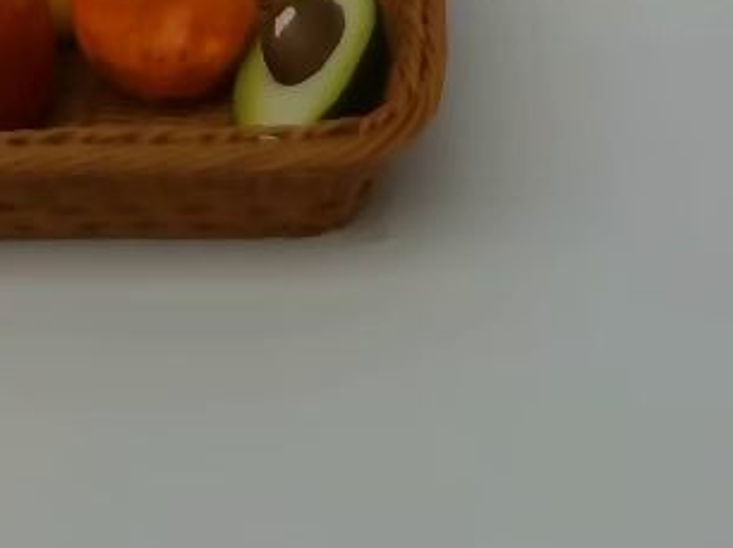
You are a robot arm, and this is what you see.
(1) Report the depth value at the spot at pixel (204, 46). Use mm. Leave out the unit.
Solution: 564
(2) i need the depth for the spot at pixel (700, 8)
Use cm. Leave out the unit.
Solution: 64.3
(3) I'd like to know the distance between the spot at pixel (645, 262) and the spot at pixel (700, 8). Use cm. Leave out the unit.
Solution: 16.1
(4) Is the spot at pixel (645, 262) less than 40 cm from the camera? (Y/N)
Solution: N
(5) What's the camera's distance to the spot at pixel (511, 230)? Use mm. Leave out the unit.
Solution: 549
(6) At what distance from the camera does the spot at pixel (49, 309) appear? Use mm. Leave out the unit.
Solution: 531
